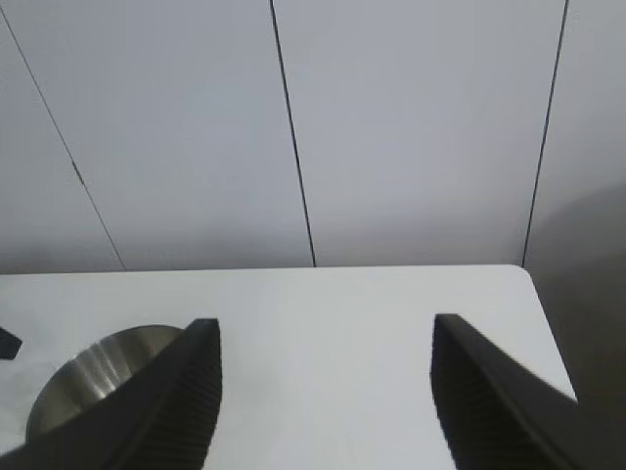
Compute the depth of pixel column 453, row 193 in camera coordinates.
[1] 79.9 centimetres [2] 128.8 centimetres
1
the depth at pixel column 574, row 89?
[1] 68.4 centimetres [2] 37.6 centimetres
1
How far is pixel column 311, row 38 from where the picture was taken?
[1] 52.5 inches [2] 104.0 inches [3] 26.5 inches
3
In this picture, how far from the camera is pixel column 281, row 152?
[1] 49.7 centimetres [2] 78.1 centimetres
2
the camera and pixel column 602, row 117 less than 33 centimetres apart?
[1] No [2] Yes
1
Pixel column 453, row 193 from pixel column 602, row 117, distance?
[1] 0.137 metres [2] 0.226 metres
2
